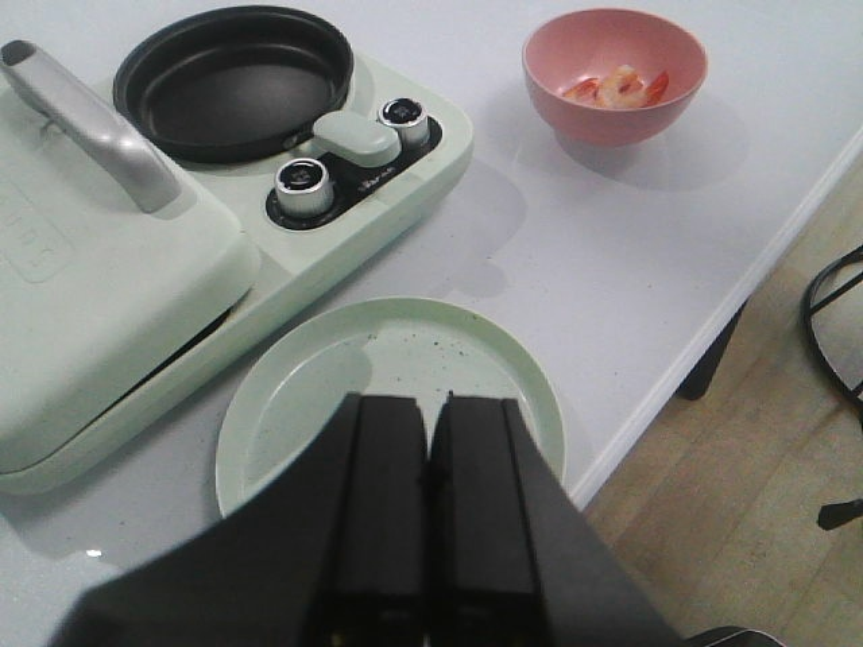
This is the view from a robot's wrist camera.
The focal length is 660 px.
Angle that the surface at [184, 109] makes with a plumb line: 89 deg
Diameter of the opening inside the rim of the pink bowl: 128 mm
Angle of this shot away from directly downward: 35 deg
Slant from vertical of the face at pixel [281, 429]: 88 deg
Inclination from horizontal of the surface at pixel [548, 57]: 63 deg
